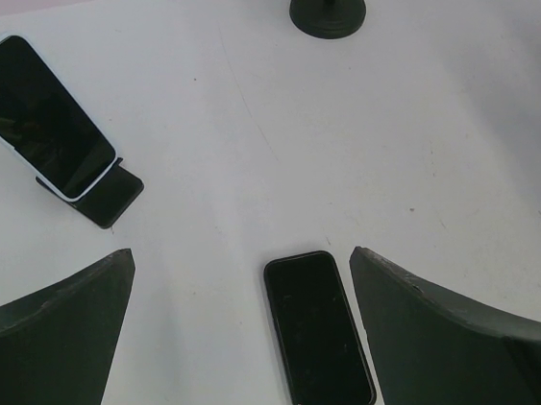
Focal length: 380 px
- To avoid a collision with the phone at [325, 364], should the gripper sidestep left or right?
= left
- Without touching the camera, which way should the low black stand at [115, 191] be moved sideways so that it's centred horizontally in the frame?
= right
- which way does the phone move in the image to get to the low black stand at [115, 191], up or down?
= up
